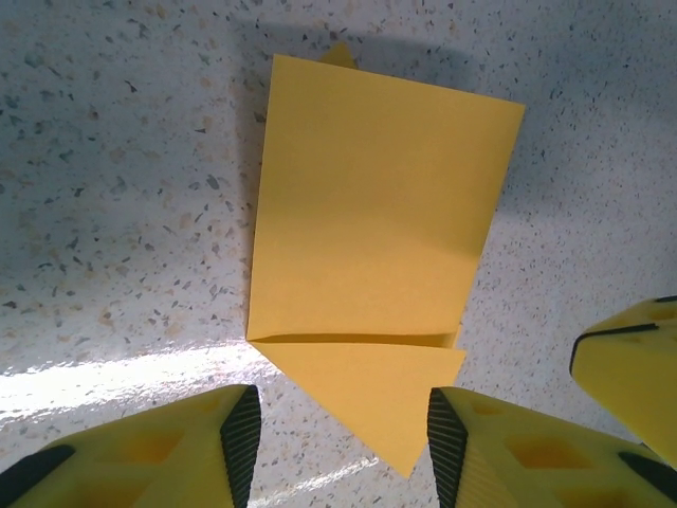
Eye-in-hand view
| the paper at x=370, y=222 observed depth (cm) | 15.0 |
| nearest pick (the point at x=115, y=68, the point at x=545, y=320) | point at x=115, y=68 |
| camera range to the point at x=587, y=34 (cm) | 23.3 |
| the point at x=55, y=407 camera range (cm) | 12.0 |
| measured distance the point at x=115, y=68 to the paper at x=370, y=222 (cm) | 9.1 |
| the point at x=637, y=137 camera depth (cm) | 29.9 |
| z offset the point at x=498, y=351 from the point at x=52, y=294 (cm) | 14.0 |
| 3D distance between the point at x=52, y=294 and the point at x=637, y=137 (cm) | 36.4 |
